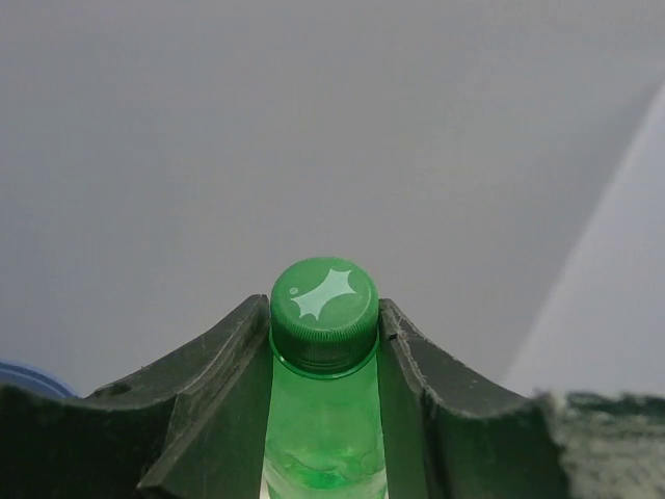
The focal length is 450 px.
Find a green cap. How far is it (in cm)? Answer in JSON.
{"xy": [323, 295], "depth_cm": 12.4}
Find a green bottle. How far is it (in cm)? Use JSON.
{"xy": [323, 446], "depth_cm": 14.5}
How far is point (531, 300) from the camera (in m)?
0.919
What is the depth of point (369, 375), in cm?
13.1
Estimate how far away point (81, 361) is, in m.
0.587
